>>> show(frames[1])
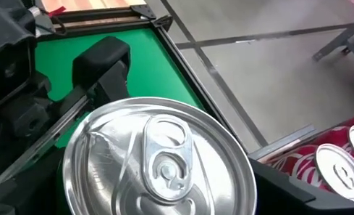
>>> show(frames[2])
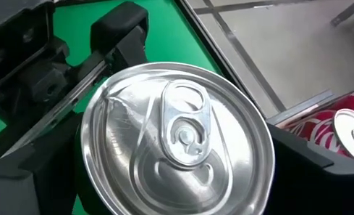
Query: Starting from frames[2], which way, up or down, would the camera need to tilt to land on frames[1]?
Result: up
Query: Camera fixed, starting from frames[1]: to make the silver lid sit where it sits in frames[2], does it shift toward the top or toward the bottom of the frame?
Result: toward the top
